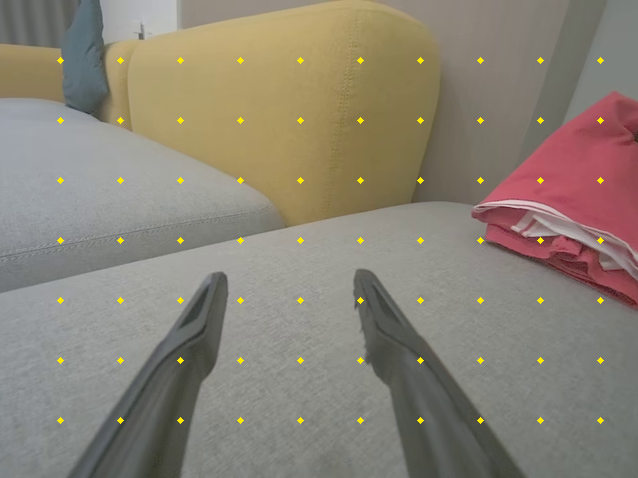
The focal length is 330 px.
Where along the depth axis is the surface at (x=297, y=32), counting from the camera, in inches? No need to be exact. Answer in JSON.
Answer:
{"answer_in": 23}
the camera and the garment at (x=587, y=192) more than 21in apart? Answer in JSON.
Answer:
{"answer": false}
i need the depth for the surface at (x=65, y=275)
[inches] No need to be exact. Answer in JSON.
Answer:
{"answer_in": 14}
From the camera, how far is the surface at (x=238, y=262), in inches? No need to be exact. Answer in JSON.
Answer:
{"answer_in": 11}
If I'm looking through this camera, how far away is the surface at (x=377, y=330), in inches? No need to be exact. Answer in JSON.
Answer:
{"answer_in": 3}
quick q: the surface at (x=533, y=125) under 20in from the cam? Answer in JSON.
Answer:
{"answer": false}
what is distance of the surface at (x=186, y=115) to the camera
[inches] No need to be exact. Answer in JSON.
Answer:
{"answer_in": 35}
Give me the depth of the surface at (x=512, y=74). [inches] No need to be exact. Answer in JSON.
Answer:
{"answer_in": 25}
